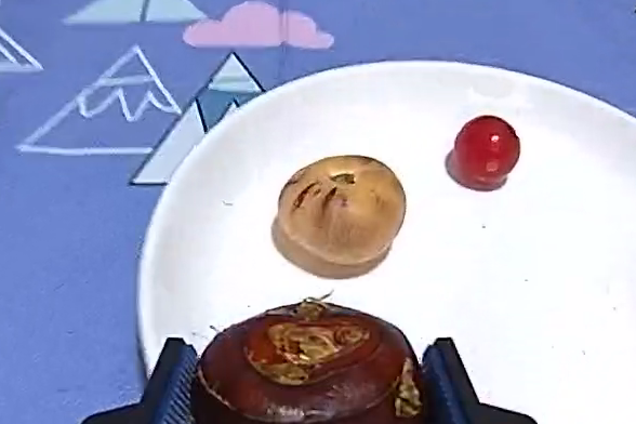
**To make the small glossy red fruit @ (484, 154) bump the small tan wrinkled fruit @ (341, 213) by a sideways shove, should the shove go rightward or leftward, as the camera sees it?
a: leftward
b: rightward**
a

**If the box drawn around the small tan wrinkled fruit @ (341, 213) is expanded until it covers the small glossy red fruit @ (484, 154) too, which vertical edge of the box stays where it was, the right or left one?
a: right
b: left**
b

